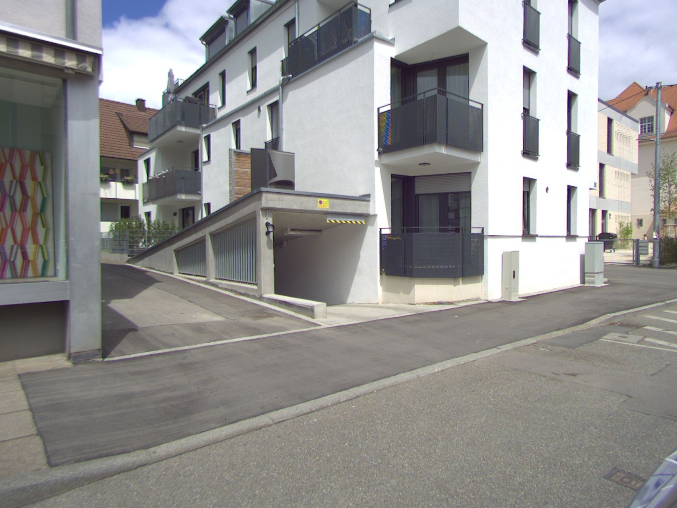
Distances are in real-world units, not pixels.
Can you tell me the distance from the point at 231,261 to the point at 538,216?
28.3 feet

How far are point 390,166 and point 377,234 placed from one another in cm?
175

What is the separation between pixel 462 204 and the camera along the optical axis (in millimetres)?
11365

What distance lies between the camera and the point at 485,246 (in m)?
10.5

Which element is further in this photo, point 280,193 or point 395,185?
point 395,185

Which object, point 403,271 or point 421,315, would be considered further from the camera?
point 403,271

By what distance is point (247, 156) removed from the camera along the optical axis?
12.8 m

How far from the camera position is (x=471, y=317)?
8289 millimetres

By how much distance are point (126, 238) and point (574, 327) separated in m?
17.3

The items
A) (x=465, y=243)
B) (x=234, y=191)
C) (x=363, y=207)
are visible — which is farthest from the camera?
(x=234, y=191)

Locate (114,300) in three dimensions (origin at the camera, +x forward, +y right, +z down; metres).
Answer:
(8.56, -4.50, 0.90)

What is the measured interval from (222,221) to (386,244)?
4173mm

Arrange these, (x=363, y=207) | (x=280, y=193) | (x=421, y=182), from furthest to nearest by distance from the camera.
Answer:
1. (x=421, y=182)
2. (x=363, y=207)
3. (x=280, y=193)

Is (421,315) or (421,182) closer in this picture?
(421,315)

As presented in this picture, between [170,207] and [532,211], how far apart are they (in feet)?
58.0

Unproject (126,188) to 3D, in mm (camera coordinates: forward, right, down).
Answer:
(31112, -15569, -4627)

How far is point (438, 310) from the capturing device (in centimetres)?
884

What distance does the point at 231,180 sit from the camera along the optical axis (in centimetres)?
1245

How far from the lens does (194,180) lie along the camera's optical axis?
19170 millimetres

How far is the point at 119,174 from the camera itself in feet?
106

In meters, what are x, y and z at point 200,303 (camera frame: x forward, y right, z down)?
(8.71, -2.83, 0.97)

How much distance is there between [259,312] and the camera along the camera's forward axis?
26.4 ft

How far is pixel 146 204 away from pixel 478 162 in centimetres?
1992
